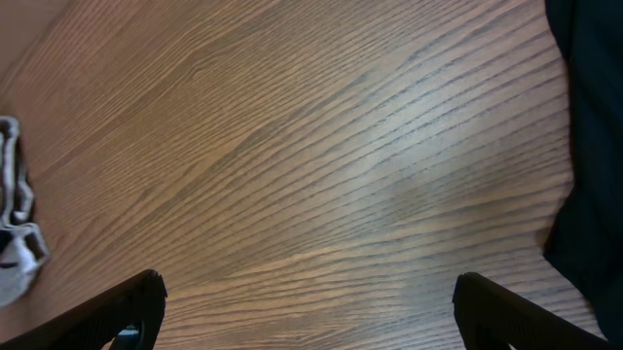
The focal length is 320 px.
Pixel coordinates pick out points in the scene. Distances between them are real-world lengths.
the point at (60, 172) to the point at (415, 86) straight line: 17.8 inches
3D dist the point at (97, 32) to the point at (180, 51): 5.2 inches
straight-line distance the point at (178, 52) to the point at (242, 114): 4.0 inches
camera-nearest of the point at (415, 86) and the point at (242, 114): the point at (415, 86)
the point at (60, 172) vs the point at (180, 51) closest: the point at (180, 51)
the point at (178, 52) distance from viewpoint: 12.7 inches
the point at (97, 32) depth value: 14.5 inches
